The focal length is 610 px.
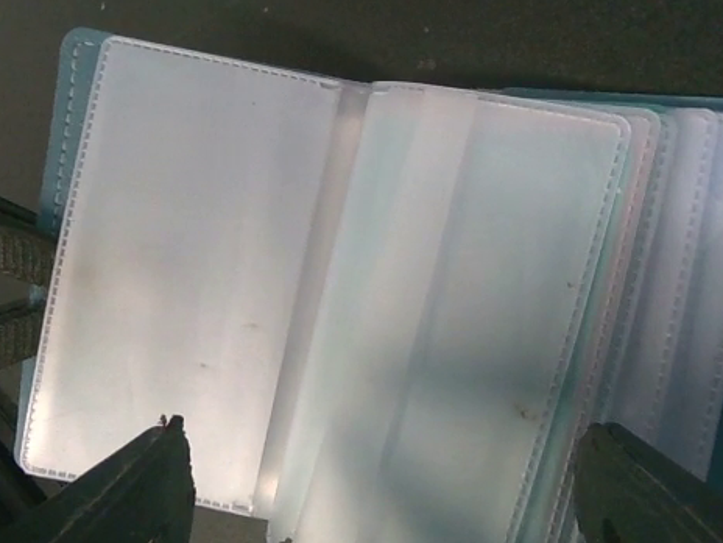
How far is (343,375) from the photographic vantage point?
0.114 metres

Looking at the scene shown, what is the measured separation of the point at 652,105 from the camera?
0.341 ft

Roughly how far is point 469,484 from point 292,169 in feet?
0.225

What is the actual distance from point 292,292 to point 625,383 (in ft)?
0.217

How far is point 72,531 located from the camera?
0.208 ft

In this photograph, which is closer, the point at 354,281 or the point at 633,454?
the point at 633,454

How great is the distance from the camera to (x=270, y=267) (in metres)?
0.128

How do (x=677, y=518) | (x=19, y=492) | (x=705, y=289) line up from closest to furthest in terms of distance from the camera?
(x=677, y=518) < (x=705, y=289) < (x=19, y=492)

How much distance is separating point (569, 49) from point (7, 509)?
0.737 ft

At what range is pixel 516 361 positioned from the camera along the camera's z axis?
10.1 centimetres

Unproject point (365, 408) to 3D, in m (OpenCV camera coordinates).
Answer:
(0.001, 0.024, 0.110)

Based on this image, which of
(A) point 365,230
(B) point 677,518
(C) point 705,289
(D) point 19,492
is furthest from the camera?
(D) point 19,492

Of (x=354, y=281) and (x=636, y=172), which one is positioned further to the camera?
(x=354, y=281)

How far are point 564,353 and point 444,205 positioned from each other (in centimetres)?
3.1

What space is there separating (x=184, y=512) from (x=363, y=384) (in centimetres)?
3.6

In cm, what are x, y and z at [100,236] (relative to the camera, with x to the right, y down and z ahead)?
(-5.3, -0.7, 12.4)

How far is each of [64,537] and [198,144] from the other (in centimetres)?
8.0

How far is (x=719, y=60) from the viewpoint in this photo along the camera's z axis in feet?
0.338

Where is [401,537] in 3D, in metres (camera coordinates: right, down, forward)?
(0.007, 0.045, 0.106)

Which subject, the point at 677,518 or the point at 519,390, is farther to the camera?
the point at 519,390

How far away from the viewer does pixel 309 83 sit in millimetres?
122

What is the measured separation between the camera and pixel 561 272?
0.324 feet

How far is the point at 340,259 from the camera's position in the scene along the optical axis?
4.68 inches
